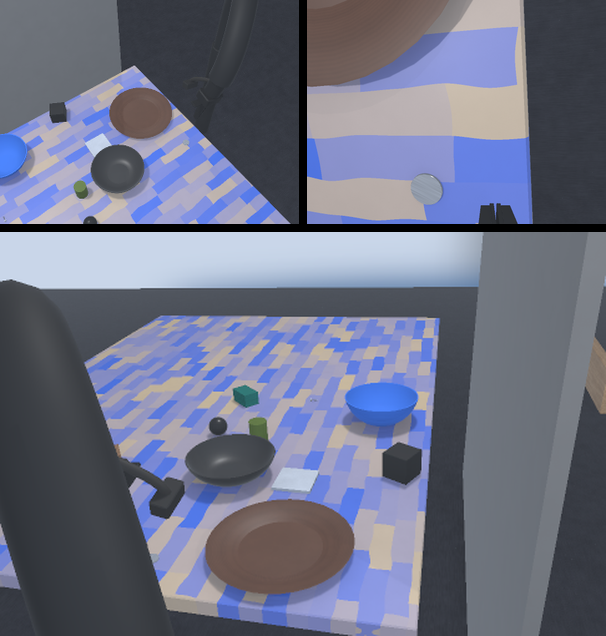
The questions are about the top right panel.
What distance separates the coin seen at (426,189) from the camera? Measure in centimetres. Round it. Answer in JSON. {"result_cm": 20}
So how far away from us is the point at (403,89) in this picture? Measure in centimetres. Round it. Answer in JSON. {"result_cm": 19}
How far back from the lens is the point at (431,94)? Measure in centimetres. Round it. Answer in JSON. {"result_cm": 18}
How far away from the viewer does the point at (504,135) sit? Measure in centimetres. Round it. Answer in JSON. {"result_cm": 17}
